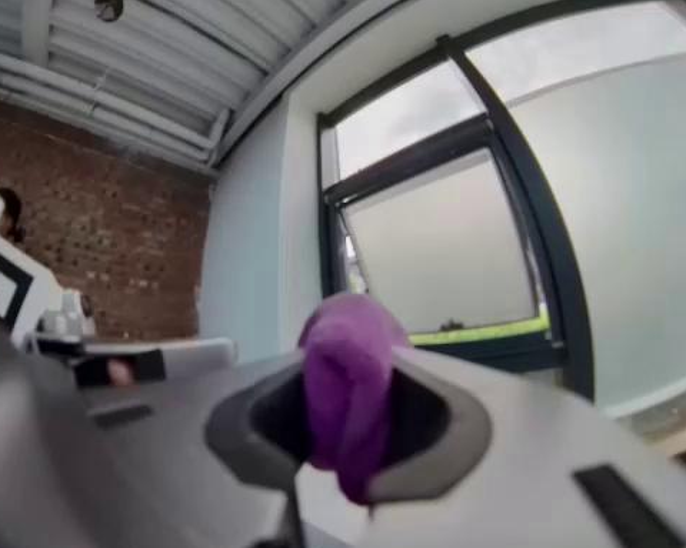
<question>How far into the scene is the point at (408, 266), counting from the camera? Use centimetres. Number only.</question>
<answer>100.5</answer>
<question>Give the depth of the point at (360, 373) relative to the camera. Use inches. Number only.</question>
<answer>3.1</answer>
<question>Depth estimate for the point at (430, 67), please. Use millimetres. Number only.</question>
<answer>791</answer>
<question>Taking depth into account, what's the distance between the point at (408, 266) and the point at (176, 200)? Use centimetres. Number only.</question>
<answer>173.7</answer>
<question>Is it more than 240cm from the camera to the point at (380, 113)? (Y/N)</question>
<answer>N</answer>
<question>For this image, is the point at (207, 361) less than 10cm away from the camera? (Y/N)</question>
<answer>N</answer>
